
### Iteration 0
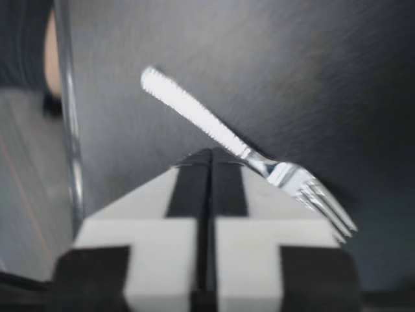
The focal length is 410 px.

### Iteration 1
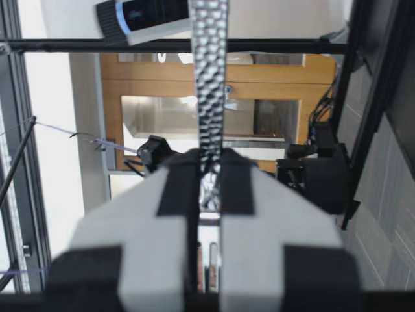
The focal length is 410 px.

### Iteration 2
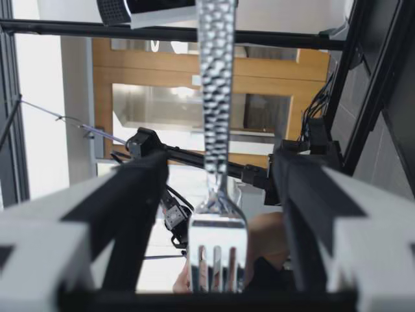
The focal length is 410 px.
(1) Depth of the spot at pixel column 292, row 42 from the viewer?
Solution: ~74.6 cm.
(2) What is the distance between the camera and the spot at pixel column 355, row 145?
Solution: ~64.4 cm.
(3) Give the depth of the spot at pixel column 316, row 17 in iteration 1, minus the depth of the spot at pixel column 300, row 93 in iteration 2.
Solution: -301.9 cm.
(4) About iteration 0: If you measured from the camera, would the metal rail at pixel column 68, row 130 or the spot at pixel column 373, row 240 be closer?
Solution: The spot at pixel column 373, row 240.
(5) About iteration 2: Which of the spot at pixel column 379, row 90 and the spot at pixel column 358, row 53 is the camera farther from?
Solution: The spot at pixel column 358, row 53.
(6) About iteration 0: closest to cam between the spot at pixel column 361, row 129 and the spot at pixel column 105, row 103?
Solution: The spot at pixel column 361, row 129.
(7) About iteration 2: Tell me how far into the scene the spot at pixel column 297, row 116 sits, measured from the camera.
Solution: ~387.6 cm.
